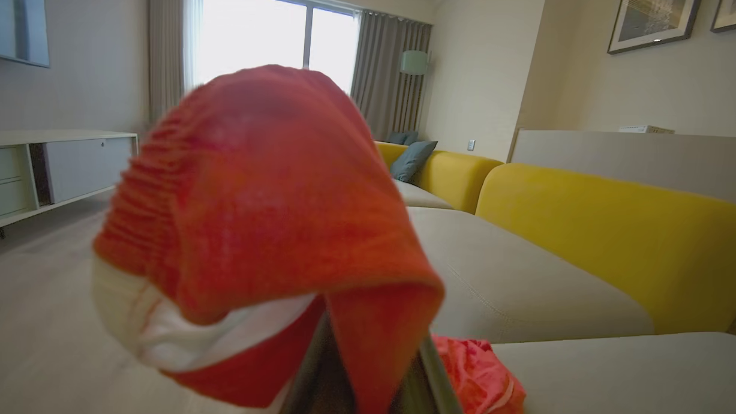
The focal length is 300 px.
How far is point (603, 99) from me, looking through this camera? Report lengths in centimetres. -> ~181.8 cm
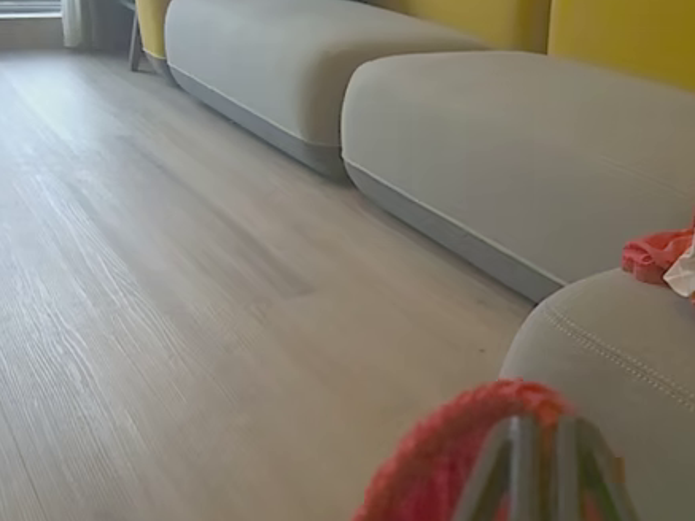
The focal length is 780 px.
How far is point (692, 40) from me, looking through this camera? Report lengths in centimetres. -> ~162.6 cm
